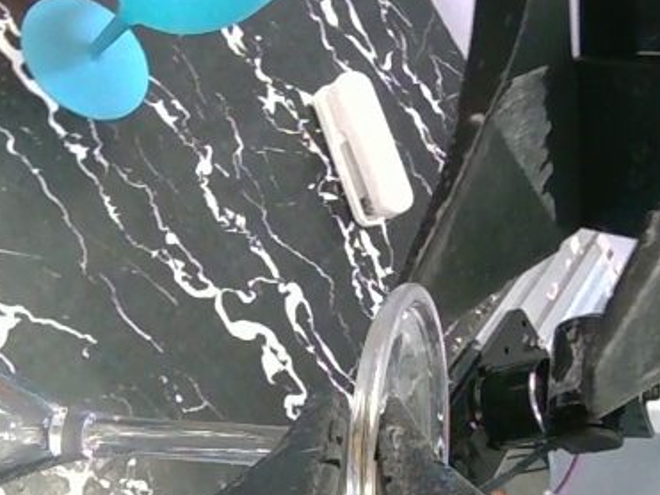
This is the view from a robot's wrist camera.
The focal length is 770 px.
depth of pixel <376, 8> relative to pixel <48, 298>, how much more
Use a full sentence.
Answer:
Measured from the camera, pixel <376, 8> sits behind pixel <48, 298> by 25.8 centimeters.
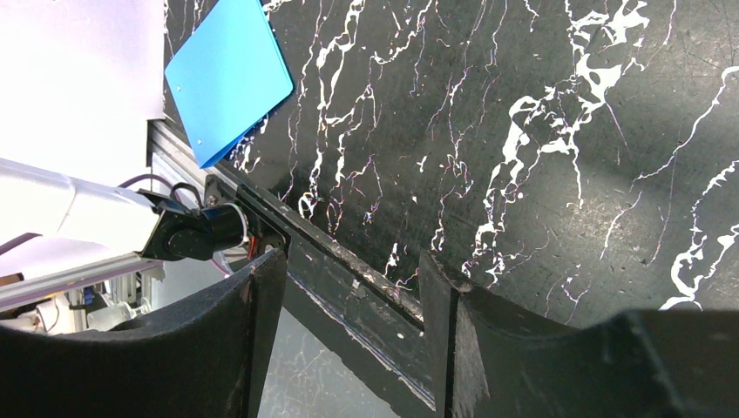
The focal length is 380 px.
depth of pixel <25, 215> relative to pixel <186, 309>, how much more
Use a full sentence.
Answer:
Measured from the camera, pixel <25, 215> sits behind pixel <186, 309> by 24.3 centimeters.
